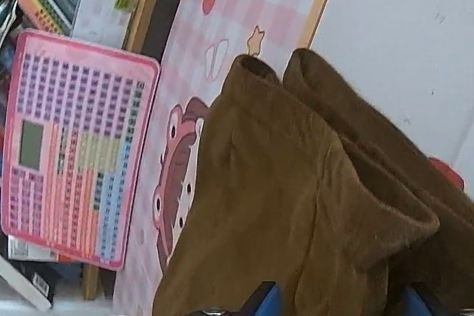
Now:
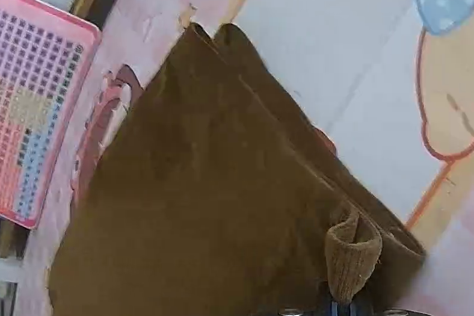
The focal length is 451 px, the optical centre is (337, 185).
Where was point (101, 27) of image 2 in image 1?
[160, 60]
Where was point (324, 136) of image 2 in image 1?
[445, 167]
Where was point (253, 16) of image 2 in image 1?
[335, 36]
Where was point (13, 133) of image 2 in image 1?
[85, 179]
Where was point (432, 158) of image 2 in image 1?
out of view
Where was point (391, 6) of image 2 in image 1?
out of view
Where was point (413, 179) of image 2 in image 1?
out of view
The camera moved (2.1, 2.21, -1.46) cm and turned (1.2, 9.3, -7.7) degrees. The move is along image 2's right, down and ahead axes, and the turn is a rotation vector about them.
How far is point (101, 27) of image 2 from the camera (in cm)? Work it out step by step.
Same point in image 1: (160, 60)
Lens distortion: too large to triangulate
Depth ~ 50.5 cm
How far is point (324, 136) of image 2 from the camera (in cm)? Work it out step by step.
Same point in image 1: (445, 167)
Lens distortion: small
Without the rotation = (445, 167) rotated by (-1.2, -9.3, 7.7) degrees = (371, 186)
Disparity in y = 186 - 136 = 50 px
Pixels from centre = 186 - 185 = 1 px
Depth = (focal length * move down - pixels from centre * move ahead) / disparity = (451 * 2.21 - 1 * (-1.46)) / 50 = (996.71 - (-1.46)) / 50 = 998.17 / 50 = 20.0 cm
